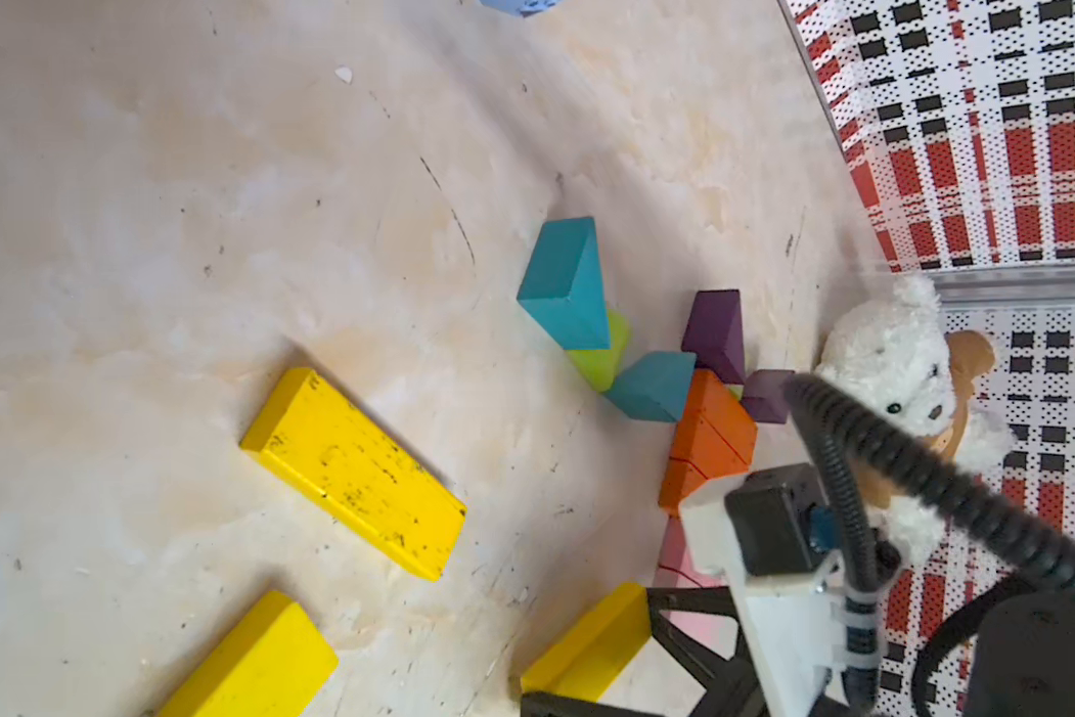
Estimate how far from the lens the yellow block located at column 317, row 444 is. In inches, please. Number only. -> 8.7
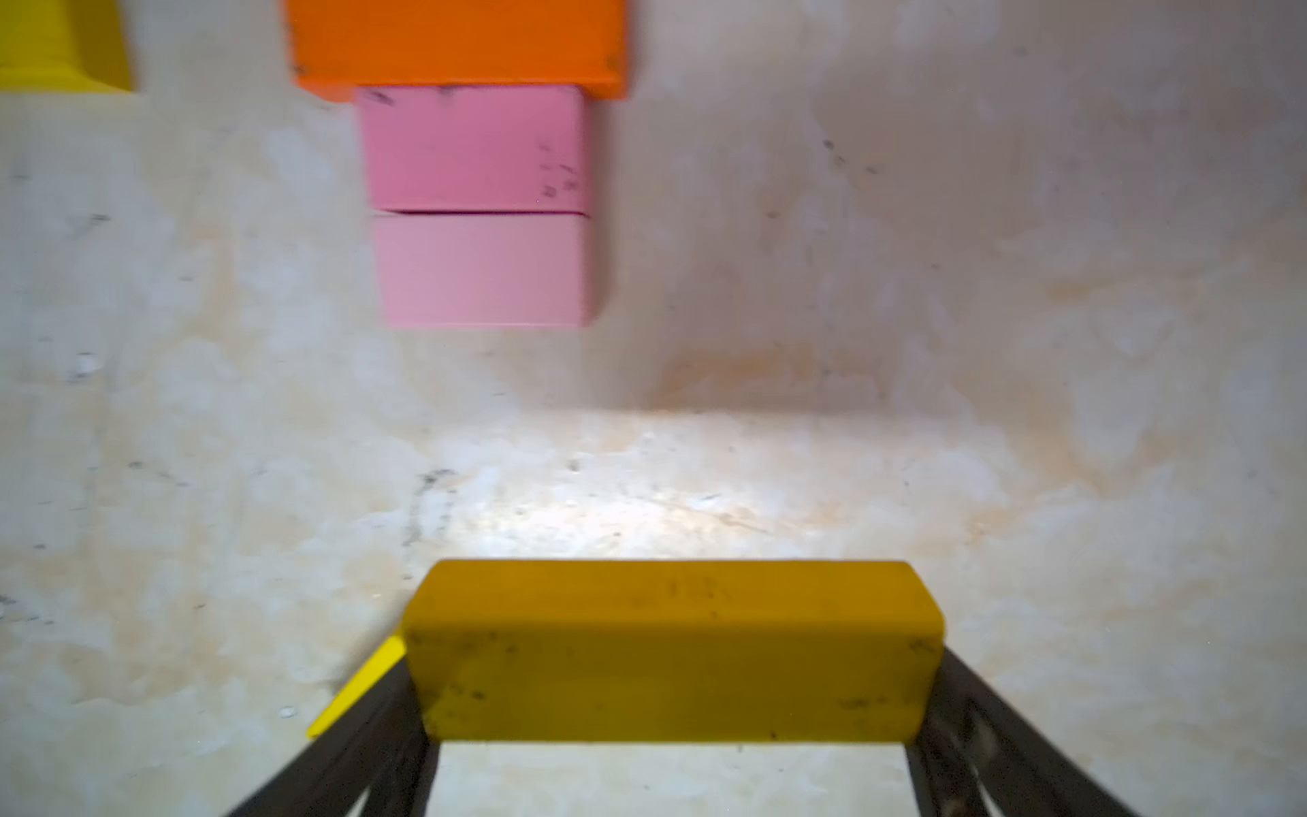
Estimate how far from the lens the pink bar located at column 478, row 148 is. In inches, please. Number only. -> 4.9
